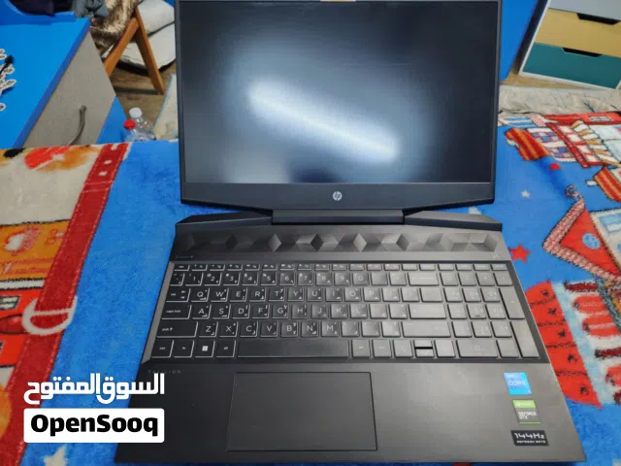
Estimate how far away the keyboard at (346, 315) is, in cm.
39.8
